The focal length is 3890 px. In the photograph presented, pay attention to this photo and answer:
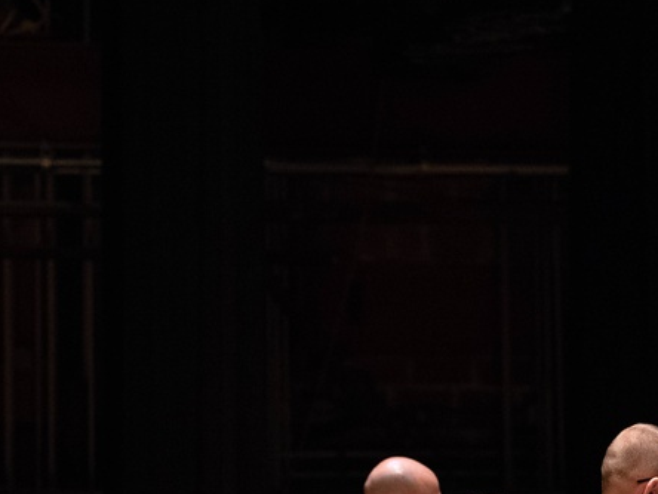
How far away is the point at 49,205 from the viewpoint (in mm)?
20646

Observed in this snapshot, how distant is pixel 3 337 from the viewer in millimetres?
21656

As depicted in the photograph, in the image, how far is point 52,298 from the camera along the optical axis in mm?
21530

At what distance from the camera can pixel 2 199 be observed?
21.7 m

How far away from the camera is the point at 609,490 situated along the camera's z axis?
876cm

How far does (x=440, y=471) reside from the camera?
21.9 meters
